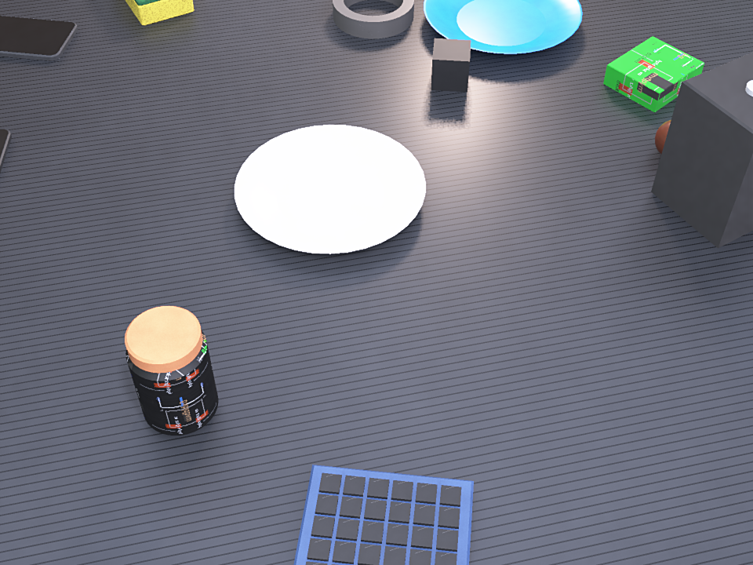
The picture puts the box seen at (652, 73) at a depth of 1.115m.
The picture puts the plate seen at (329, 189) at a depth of 1.018m.
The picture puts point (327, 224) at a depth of 0.983m.
